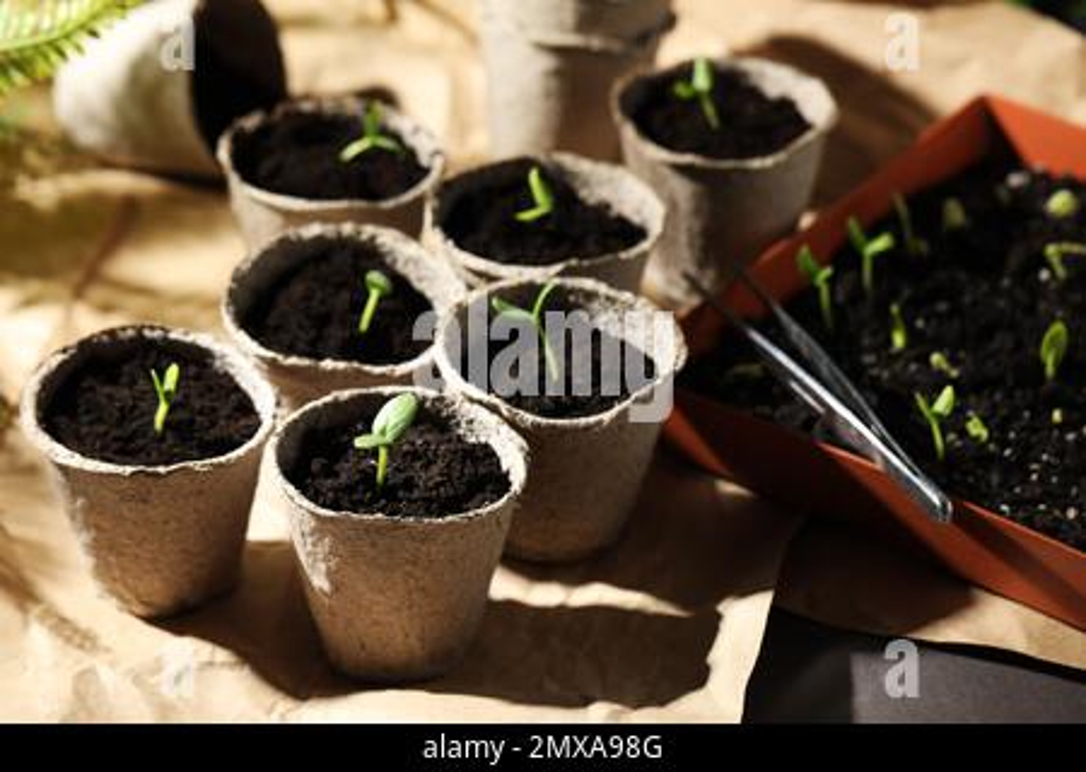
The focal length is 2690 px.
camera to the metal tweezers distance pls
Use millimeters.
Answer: about 899 millimetres
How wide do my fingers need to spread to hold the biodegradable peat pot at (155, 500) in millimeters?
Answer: about 90 millimetres
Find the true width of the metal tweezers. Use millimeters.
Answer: about 15 millimetres
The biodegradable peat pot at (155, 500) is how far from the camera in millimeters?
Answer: about 825 millimetres
